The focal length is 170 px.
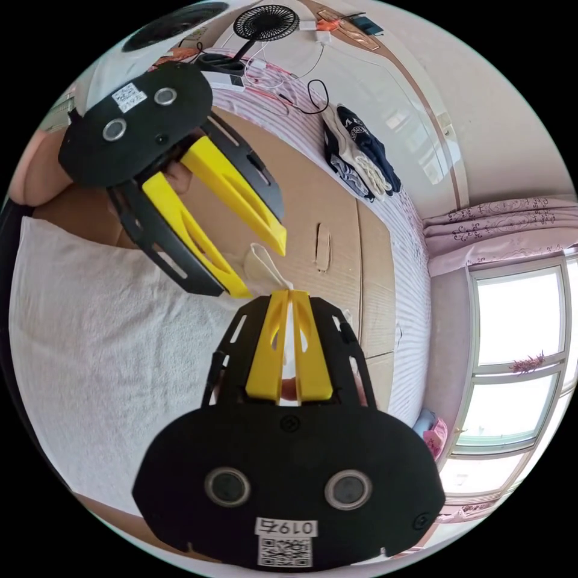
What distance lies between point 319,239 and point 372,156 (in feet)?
1.506

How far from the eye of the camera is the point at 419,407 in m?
1.289

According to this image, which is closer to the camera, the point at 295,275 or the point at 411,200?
the point at 295,275

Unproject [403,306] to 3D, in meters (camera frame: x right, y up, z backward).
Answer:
(0.710, -0.057, -0.883)

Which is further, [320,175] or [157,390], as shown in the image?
[320,175]

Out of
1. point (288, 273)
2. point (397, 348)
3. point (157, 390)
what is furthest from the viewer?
point (397, 348)

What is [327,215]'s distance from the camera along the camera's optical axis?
0.470 meters

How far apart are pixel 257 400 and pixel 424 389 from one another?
92.27 inches

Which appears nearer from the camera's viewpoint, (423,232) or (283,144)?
(283,144)

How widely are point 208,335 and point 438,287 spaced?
240.4cm

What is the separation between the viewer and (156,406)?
0.181m

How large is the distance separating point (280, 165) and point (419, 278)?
4.936 ft

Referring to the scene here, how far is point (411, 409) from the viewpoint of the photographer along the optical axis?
1.074 meters

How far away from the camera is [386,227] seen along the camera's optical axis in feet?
2.532

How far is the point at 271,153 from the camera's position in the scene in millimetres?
363

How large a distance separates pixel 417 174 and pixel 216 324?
6.372 feet

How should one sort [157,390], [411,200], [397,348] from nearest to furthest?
[157,390] → [397,348] → [411,200]

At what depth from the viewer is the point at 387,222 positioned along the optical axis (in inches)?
32.53

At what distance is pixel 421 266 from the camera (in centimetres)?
130.2

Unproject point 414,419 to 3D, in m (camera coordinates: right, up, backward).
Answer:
(1.365, -1.298, -1.202)

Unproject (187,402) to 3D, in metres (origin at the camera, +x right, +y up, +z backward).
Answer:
(-0.158, -0.168, -0.214)

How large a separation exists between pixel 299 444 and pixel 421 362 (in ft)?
5.876

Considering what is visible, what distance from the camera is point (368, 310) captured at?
0.561 meters
